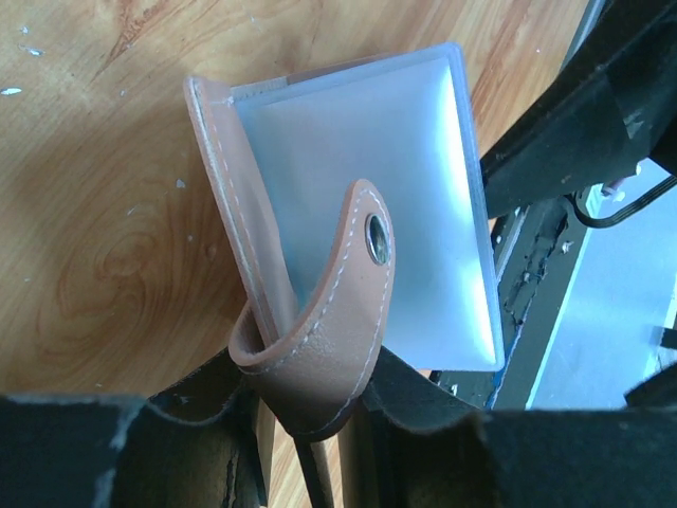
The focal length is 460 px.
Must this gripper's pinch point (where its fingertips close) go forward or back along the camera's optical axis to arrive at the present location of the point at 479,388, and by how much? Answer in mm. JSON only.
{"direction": "forward", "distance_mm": 129}

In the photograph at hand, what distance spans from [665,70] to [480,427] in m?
0.13

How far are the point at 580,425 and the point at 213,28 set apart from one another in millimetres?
138

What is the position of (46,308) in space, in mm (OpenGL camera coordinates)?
(-72, -13, -108)

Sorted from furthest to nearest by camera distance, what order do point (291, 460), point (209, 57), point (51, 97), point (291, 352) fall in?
point (291, 460) → point (209, 57) → point (51, 97) → point (291, 352)

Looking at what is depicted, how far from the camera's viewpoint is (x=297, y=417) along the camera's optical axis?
83 mm

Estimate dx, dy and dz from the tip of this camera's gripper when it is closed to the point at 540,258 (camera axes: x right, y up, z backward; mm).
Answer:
(147, 16, -172)

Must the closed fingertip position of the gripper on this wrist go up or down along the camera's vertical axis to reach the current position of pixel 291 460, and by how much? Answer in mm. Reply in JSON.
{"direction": "down", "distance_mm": 61}

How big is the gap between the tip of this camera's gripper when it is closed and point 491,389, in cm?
18.6

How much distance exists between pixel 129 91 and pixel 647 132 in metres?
0.15

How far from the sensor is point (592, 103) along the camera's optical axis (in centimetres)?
11.6

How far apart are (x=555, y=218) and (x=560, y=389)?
0.15m

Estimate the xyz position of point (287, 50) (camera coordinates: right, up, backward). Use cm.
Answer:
(-1.7, 6.8, -15.3)

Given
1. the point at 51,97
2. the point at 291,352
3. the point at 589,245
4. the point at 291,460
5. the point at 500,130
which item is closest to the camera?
the point at 291,352

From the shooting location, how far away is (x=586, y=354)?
1.382ft

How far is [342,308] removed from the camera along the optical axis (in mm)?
77

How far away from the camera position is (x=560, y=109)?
0.376 feet

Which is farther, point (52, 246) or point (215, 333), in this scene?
point (215, 333)

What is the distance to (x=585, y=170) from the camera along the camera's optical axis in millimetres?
137

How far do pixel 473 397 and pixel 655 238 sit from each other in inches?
16.82

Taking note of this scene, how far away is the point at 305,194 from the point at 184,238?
42 millimetres

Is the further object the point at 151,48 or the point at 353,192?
the point at 151,48

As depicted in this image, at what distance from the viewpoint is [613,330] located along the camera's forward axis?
0.47 meters

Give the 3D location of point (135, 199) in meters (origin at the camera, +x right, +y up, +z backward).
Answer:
(-0.055, 0.015, -0.122)

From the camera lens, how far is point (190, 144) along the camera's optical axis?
131mm

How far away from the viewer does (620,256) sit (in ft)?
1.52

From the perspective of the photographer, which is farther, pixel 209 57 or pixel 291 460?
pixel 291 460
